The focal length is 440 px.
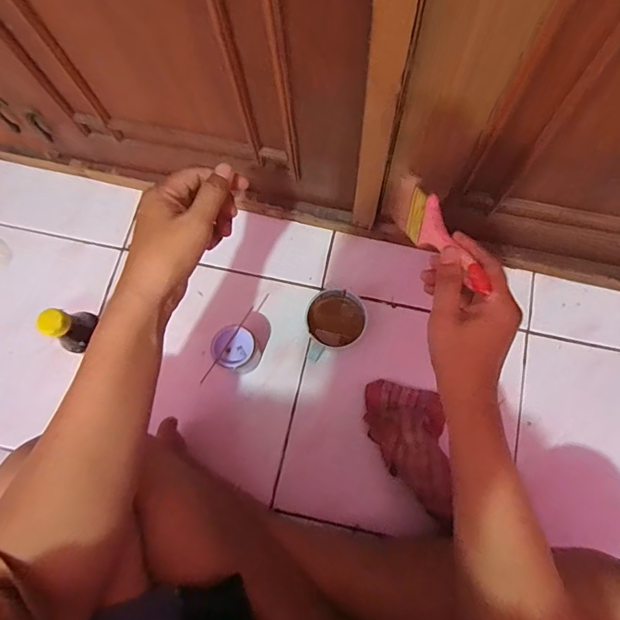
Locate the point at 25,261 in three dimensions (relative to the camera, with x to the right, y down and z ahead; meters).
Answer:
(-0.418, -0.072, 0.674)

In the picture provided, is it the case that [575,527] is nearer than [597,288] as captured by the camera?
Yes

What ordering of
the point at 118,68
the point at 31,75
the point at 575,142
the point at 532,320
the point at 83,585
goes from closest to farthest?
the point at 83,585 < the point at 575,142 < the point at 118,68 < the point at 31,75 < the point at 532,320

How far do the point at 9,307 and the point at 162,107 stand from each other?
0.387m

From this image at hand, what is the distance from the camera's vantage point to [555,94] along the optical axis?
34.3cm

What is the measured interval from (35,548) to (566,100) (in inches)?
20.64

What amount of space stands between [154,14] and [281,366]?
0.414m

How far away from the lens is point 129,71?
1.506 feet

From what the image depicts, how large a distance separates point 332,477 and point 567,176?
449 mm

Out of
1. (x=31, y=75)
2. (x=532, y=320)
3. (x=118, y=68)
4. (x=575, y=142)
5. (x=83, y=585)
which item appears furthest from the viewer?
(x=532, y=320)

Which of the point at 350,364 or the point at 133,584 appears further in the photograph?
the point at 350,364

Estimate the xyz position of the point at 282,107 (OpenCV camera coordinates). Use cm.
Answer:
(-2.7, -20.2, 44.2)

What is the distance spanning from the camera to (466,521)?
34.1cm

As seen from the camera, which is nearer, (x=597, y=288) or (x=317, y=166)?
(x=317, y=166)

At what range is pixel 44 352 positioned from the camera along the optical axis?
26.36 inches

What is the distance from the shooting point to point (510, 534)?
1.047 ft

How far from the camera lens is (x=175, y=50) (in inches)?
15.46

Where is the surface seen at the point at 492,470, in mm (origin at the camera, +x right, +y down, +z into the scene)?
(142, 125, 336)

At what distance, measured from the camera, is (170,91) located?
0.465 meters

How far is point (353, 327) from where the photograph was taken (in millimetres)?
563

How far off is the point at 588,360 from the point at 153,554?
577 mm

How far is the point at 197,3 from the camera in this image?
1.152 feet

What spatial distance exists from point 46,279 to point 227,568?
486 mm
